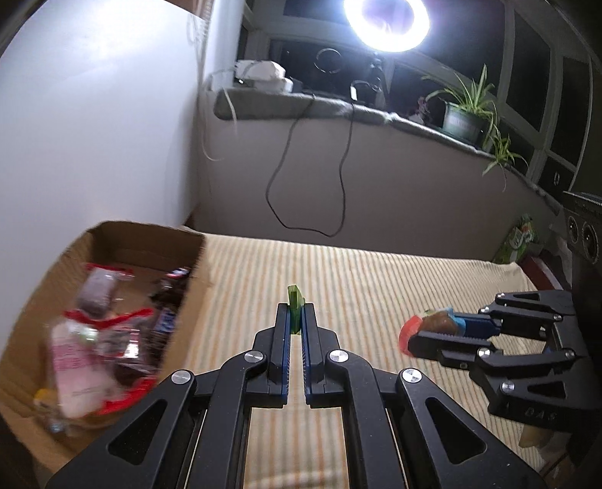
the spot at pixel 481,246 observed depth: 0.740 metres.
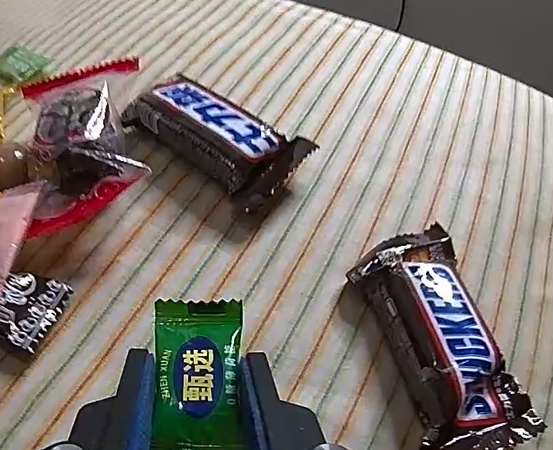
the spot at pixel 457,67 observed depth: 0.250 metres.
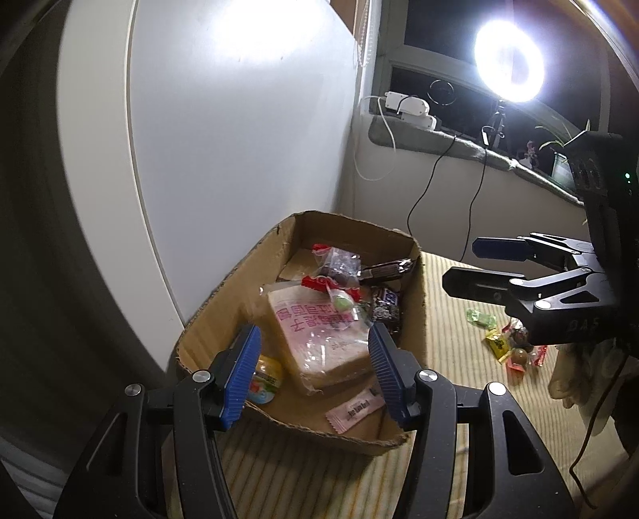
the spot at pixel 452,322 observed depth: 0.268 metres.
